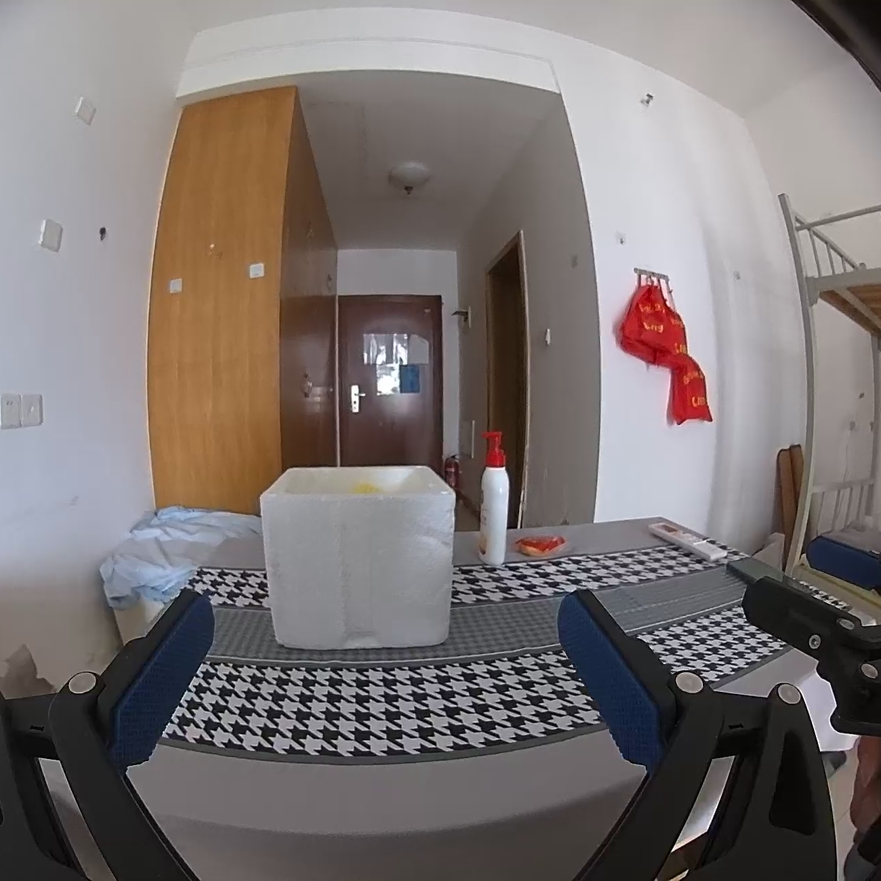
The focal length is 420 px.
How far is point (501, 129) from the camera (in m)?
1.662
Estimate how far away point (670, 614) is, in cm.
39.4
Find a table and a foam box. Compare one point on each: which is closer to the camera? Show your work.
Table: pixel (382, 780), depth ≈ 22.5 cm
Foam box: pixel (358, 556), depth ≈ 37.1 cm
Comparison: 22.5 < 37.1
Closer to the camera: table
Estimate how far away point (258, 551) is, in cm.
66.4
